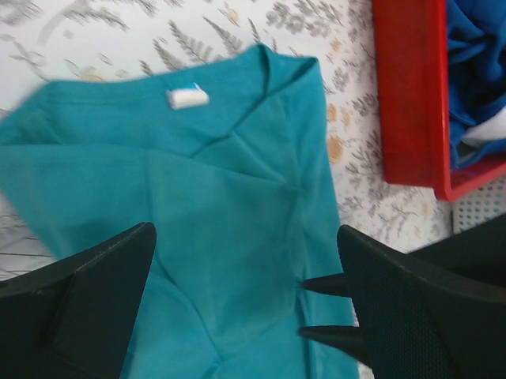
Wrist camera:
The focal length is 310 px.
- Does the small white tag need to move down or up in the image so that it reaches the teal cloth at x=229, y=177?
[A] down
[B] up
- A
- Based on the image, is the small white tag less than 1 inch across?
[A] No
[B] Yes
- B
